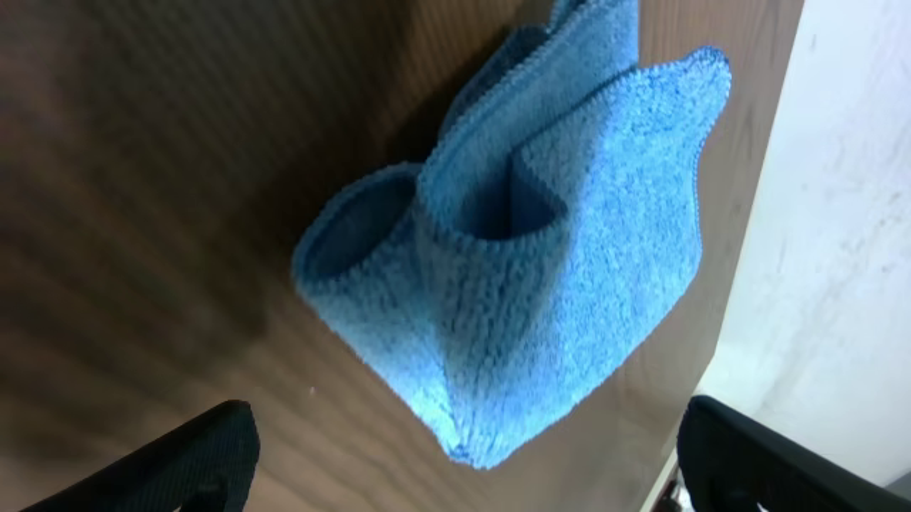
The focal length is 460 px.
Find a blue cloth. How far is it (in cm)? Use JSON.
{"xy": [494, 265], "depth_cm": 9.8}
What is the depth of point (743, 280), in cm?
73.5
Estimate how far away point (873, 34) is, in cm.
40.5
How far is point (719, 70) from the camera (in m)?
0.15
